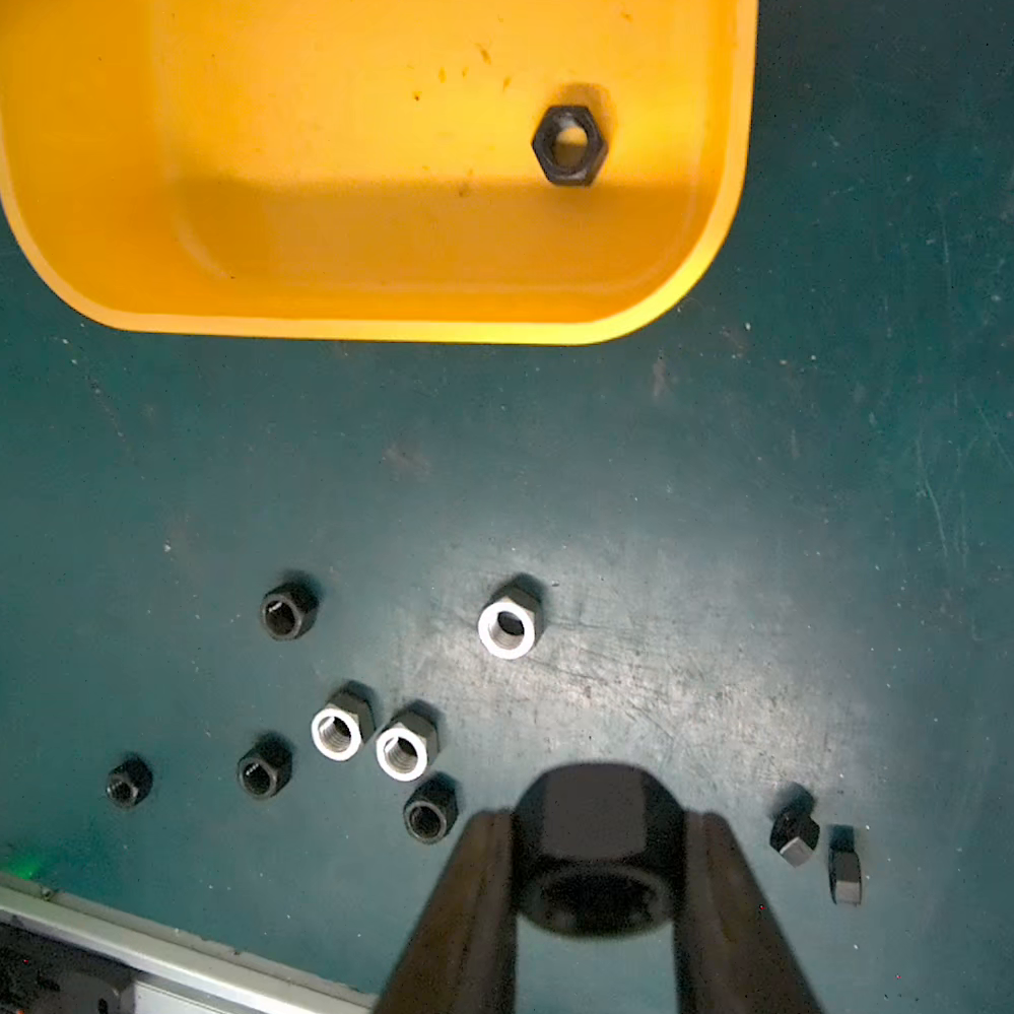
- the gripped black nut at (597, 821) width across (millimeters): 20
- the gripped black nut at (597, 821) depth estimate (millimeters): 78
